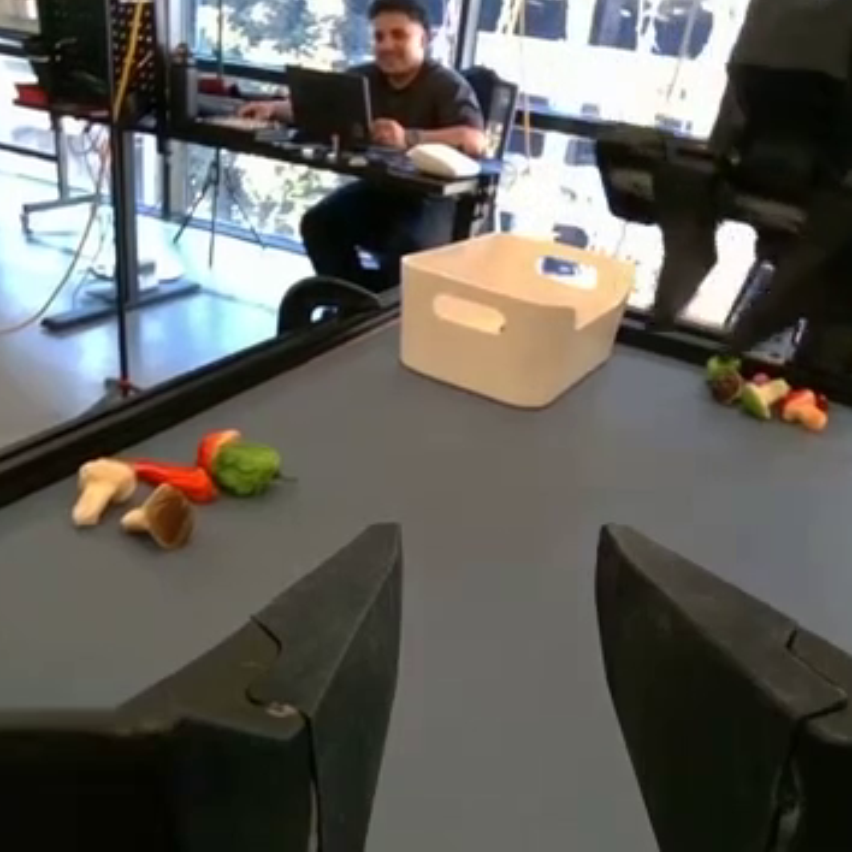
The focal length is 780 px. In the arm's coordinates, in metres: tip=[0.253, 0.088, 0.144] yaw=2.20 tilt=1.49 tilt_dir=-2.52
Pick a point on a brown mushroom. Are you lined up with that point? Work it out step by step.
Brown mushroom: pixel (164, 518)
Where the gripper would land if it went straight down: below the image
Error right in the image ≈ -0.114 m
Error up in the image ≈ 0.213 m
Image right, in the arm's axes = (cos(yaw), sin(yaw)) = (cos(2.20), sin(2.20)) = (-0.589, 0.808)
Image up, in the arm's axes = (-sin(yaw), cos(yaw)) = (-0.808, -0.589)
Move = error right · image right + error up · image up = -0.114 · (-0.589, 0.808) + 0.213 · (-0.808, -0.589) = (-0.105, -0.218) m
Target = tip + move = (0.253, 0.088) + (-0.105, -0.218) = (0.148, -0.130) m
Length of the move = √((-0.105)² + (-0.218)²) = 0.242 m
Lined up (within 0.02 m)? 0.242 ≥ 0.02, so no
